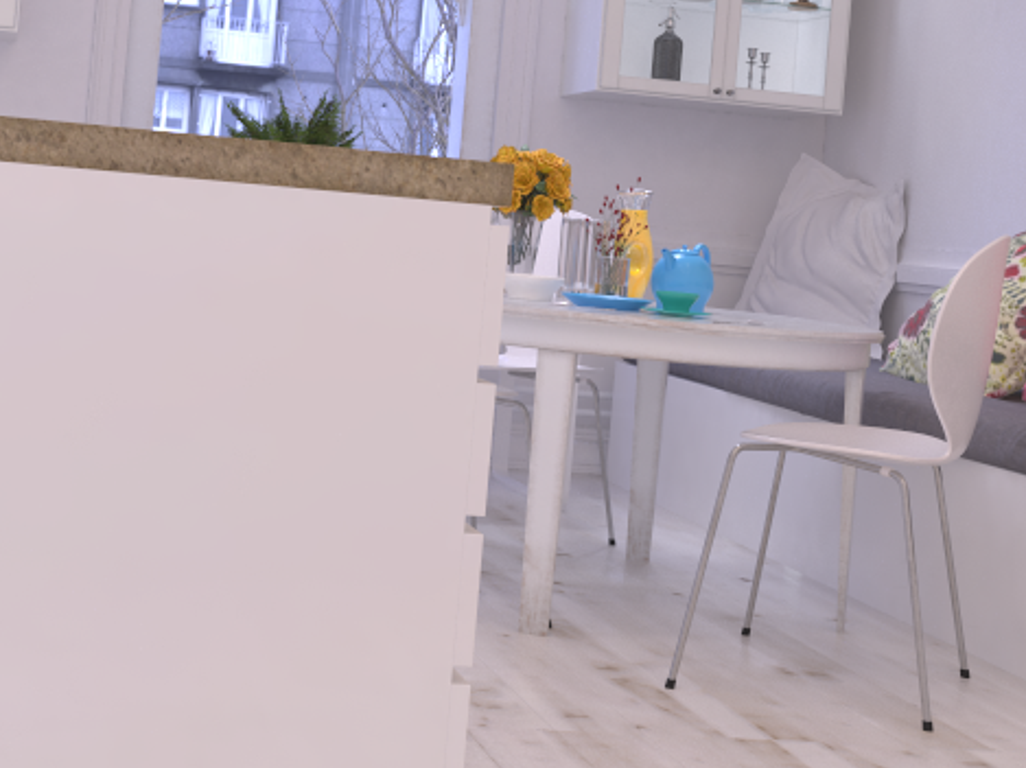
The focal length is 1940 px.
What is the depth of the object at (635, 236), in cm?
448.5
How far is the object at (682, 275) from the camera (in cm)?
433.1
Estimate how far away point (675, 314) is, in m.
3.98
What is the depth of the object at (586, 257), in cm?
449.2
